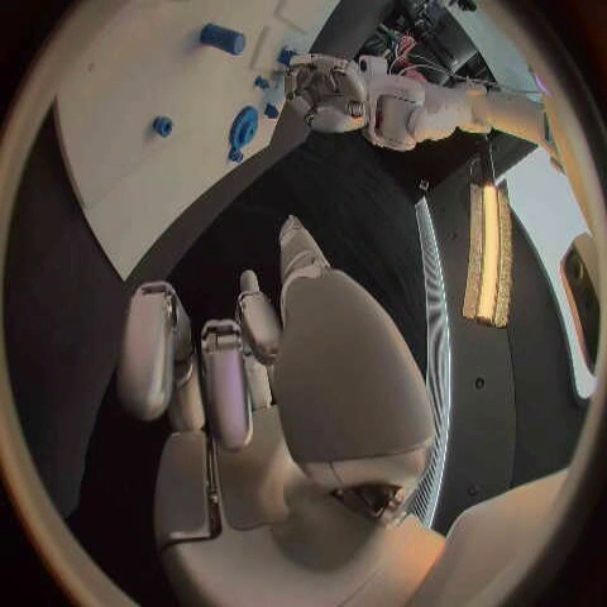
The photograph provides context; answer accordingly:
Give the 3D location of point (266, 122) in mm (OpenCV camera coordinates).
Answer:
(-64, -290, 263)

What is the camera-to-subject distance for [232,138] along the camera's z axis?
0.20 m

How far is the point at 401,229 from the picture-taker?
1617 millimetres

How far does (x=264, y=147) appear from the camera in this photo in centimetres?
34.9

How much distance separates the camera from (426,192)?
2.21m

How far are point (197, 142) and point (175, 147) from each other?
0.126 ft

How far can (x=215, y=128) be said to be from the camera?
16.2 centimetres

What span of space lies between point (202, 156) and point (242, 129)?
0.234 feet

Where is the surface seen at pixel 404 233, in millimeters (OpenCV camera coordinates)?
(1173, -628, 1628)

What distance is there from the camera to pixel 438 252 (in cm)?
160.6

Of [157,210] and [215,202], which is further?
[215,202]

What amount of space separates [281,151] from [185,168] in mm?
427

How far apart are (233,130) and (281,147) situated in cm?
32.4

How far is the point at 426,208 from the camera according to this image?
6.817 ft

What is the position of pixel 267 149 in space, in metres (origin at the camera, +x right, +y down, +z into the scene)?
(-0.081, -0.322, 0.373)

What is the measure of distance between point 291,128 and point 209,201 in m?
0.33

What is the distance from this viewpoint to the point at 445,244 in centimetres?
156.2

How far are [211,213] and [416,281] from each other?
70.02 inches

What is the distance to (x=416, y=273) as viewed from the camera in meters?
1.51
